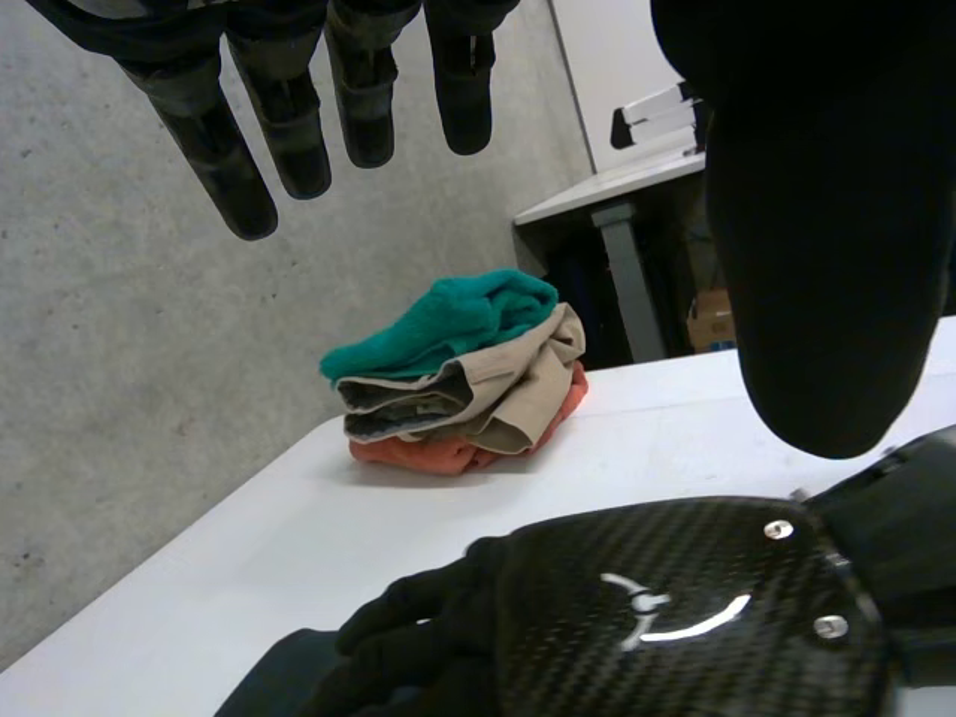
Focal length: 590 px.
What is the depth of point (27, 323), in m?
0.586
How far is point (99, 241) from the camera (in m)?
0.662
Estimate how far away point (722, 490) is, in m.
0.420
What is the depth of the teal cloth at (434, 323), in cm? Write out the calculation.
Actual size ≈ 6.0 cm
Opposite edges: (423, 296), (450, 359)
Apparent size = √((450 - 423)² + (359 - 296)²) = 69 px
Distance = focal length × actual size / apparent size = 590 × 6.0 / 69 = 51.3 cm
